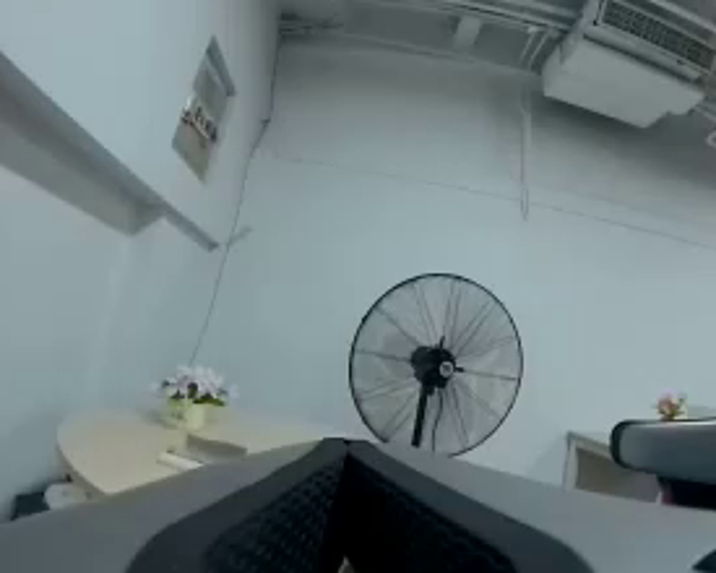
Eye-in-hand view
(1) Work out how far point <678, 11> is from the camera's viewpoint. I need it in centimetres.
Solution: 153.6 centimetres
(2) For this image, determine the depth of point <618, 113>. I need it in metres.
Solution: 2.402 metres
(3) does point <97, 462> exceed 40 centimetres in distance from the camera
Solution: Yes
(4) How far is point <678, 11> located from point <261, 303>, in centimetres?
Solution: 297.6 centimetres
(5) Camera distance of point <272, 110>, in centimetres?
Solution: 246.9 centimetres
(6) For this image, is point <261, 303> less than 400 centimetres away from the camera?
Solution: Yes
